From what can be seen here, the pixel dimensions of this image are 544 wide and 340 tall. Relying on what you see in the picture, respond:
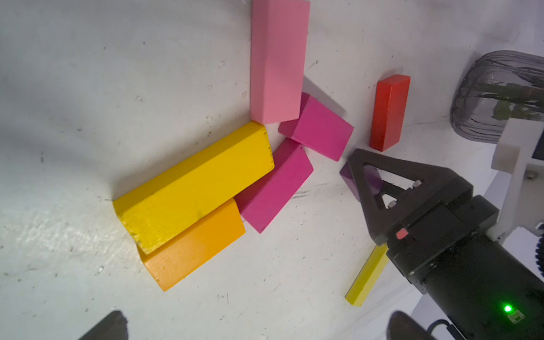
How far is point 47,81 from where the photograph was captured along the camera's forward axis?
0.321ft

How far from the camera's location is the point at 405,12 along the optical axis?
0.217m

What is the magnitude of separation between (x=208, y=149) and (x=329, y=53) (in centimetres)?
10.4

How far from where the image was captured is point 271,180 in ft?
0.563

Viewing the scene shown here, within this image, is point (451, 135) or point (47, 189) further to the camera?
point (451, 135)

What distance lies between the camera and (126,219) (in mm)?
121

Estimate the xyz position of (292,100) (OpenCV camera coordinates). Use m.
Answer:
(0.012, -0.039, 0.159)

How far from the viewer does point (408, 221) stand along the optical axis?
189mm

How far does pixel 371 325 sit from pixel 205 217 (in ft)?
1.560

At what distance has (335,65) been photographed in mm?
190

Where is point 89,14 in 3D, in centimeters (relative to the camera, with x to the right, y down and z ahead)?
(-7.0, -5.6, 9.9)

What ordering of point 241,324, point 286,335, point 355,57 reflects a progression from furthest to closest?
point 286,335 > point 241,324 > point 355,57

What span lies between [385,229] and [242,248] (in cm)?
10.6

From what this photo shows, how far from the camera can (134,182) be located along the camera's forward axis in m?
0.131

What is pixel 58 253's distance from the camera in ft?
0.397

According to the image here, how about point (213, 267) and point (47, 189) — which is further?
point (213, 267)

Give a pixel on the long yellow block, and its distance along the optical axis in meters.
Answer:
(193,185), 0.137 meters

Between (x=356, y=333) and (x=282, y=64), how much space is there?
1.545ft
